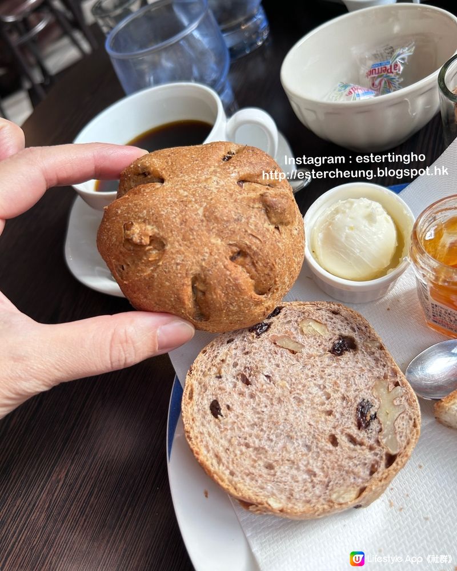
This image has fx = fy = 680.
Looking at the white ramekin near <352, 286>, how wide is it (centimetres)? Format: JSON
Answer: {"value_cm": 6}
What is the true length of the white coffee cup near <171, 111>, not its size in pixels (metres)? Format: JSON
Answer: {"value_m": 0.11}
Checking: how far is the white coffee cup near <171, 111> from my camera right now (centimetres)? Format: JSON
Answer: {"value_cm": 39}
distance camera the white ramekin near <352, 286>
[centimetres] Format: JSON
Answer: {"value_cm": 31}
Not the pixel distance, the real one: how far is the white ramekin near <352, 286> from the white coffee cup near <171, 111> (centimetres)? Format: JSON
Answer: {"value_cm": 16}
